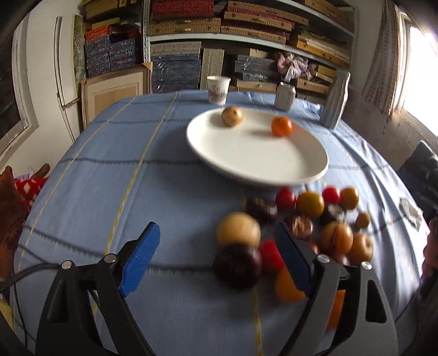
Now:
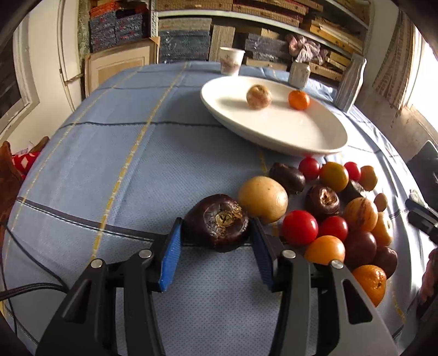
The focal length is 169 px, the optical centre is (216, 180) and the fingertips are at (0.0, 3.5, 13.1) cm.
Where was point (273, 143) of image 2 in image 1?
[249, 180]
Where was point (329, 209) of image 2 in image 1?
[302, 237]
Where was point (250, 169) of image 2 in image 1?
[230, 204]
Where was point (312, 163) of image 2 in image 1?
[288, 195]
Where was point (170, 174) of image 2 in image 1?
[161, 211]
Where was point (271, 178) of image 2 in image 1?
[246, 214]
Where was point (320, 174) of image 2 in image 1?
[296, 203]
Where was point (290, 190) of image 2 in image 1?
[264, 223]
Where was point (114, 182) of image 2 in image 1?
[113, 219]
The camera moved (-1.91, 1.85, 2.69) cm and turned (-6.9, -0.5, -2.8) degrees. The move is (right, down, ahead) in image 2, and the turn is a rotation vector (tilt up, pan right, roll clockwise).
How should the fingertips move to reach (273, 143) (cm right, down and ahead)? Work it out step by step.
Match in image 1: (249, 180)
Lens distortion: too large to triangulate
Depth ≈ 16.6 cm
Right of the camera ≈ 6.0 cm
Down from the camera ≈ -3.8 cm
From the fingertips = (right, down, depth) − fingertips = (6.0, -3.8, 16.6) − (0.0, 3.5, 13.1) = (6.0, -7.3, 3.5) cm
If I closed now, would that point be between the fingertips? no
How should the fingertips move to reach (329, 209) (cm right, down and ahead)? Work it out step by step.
Match in image 1: (302, 237)
Lens distortion: too large to triangulate
Depth ≈ 13.6 cm
Right of the camera ≈ 11.0 cm
Down from the camera ≈ 2.8 cm
From the fingertips = (right, down, depth) − fingertips = (11.0, 2.8, 13.6) − (0.0, 3.5, 13.1) = (11.0, -0.7, 0.5) cm
If I closed now, would that point be between the fingertips? no
